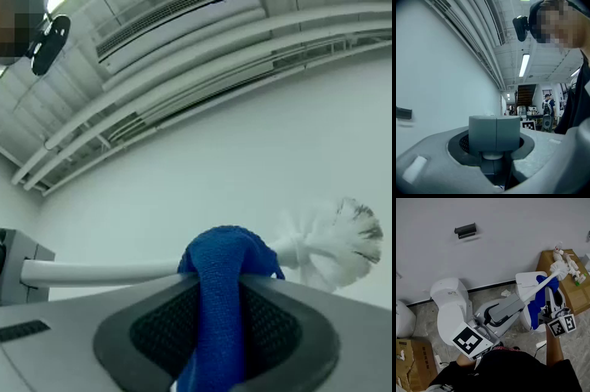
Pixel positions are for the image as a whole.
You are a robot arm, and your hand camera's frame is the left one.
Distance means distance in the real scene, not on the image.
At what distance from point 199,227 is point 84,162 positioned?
1902 millimetres

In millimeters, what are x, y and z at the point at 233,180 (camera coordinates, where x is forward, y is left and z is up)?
(1024, -213, 90)

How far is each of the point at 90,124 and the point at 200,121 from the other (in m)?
1.030

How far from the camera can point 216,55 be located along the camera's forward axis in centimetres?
115.7

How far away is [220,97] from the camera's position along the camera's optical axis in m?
1.339

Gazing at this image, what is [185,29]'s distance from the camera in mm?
1043

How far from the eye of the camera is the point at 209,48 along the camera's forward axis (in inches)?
40.93

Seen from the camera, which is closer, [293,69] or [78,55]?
[293,69]

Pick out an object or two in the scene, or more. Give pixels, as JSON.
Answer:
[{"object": "blue cloth", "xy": [214, 365]}, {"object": "fluffy bristles", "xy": [341, 237]}]

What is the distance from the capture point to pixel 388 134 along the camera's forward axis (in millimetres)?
668

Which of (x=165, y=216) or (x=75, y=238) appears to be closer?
(x=165, y=216)

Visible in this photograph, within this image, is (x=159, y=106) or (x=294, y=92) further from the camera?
(x=159, y=106)

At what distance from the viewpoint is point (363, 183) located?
659mm

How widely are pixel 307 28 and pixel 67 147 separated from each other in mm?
2522

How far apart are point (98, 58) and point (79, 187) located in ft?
4.235

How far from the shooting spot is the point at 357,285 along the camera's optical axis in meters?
0.513

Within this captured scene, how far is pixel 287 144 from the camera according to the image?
971 millimetres

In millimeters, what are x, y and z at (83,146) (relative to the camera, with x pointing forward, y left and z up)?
(2069, 1397, 585)
